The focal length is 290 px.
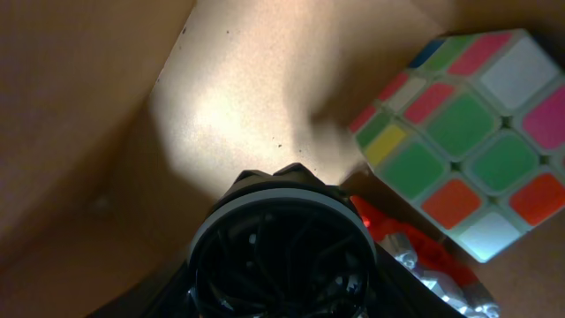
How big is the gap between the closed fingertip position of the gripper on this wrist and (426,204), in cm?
5.3

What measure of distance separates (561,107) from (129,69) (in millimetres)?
145

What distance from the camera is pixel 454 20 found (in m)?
0.119

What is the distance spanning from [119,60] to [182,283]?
0.080m

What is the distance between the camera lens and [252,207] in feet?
0.252

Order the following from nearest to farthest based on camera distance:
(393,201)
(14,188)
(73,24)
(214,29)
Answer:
(73,24) < (14,188) < (214,29) < (393,201)

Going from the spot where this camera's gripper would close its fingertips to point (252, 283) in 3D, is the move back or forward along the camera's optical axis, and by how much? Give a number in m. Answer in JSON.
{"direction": "back", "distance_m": 0.019}

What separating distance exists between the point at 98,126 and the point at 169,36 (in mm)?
49

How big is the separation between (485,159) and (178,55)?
0.131m

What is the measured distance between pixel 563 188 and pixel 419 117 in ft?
0.161

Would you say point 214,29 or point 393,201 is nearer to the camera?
point 214,29

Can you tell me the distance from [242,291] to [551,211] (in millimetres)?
101

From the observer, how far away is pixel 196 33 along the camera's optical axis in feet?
0.431

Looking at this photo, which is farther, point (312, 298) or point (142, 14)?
point (142, 14)

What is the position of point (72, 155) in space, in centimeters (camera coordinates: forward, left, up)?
(11.3, 8.2, 0.1)

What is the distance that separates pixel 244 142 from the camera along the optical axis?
0.148 meters

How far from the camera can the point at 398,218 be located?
157mm

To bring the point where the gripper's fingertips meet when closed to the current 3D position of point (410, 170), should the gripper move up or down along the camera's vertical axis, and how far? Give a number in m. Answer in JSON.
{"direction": "up", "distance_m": 0.031}

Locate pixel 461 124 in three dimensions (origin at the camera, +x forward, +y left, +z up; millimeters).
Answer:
(87, -56, 10)

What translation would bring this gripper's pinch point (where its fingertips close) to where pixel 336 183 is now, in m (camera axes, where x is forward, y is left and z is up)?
(0.058, -0.030, 0.021)

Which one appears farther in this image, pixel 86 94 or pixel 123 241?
pixel 123 241

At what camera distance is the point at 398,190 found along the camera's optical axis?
96 millimetres

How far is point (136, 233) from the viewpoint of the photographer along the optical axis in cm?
17.2

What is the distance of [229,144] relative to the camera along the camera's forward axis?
0.149m

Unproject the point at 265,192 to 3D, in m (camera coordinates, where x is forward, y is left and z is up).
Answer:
(0.078, 0.004, -0.009)

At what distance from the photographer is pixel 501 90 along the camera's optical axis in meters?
0.083

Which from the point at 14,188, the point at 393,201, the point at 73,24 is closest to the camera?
the point at 73,24
